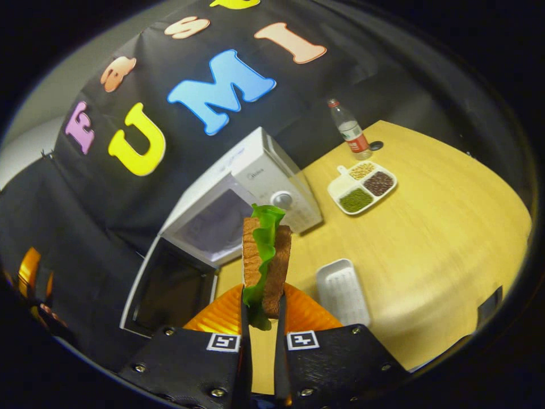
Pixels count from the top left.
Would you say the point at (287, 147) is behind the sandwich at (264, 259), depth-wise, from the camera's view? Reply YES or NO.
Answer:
YES.
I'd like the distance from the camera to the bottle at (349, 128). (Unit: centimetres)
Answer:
41.6
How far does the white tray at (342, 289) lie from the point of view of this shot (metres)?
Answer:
0.277
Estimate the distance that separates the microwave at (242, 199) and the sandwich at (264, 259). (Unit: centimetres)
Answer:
31.2
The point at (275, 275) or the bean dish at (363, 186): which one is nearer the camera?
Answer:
point at (275, 275)
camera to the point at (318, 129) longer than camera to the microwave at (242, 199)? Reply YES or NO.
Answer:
YES.
